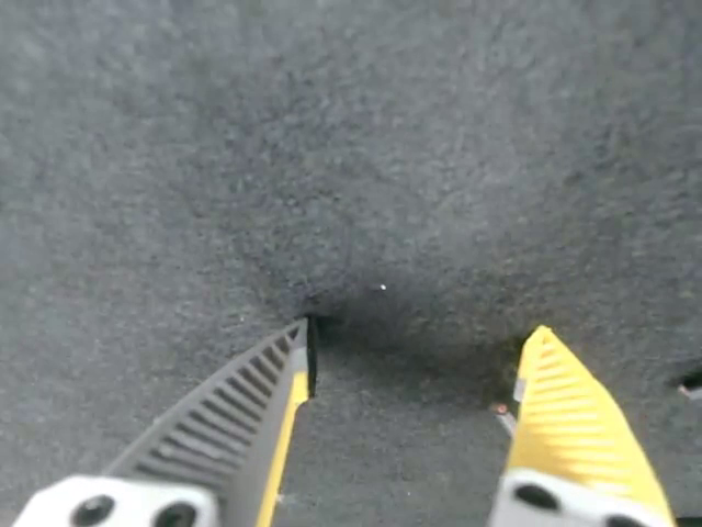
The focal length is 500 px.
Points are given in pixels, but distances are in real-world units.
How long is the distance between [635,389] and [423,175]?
0.451 ft

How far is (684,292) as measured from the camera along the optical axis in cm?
17.7

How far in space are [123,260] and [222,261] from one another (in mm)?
40

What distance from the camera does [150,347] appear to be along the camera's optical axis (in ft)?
0.749

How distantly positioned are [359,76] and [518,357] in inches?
5.21

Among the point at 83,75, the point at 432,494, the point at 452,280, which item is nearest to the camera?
the point at 83,75

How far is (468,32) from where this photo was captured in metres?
0.133

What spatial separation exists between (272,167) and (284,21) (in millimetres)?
45

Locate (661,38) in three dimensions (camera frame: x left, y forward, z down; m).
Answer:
(-0.084, 0.129, -0.057)

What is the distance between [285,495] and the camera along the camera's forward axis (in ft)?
0.999

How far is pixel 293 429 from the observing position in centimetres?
25.8

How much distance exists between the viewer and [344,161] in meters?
0.160

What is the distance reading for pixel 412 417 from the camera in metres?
0.241

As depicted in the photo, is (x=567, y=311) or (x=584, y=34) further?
(x=567, y=311)

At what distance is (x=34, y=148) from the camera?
0.557 ft

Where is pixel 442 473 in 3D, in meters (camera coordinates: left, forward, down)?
(-0.056, 0.269, 0.116)

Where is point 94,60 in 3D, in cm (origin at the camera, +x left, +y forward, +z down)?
(7.2, 14.8, -5.8)

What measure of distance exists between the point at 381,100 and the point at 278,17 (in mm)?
36

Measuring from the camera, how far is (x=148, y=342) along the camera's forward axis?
8.88 inches

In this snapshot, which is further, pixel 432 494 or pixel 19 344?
pixel 432 494

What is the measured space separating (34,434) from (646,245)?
0.322 metres

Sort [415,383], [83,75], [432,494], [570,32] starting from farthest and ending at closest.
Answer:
[432,494] > [415,383] > [83,75] > [570,32]

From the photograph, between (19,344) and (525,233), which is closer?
(525,233)
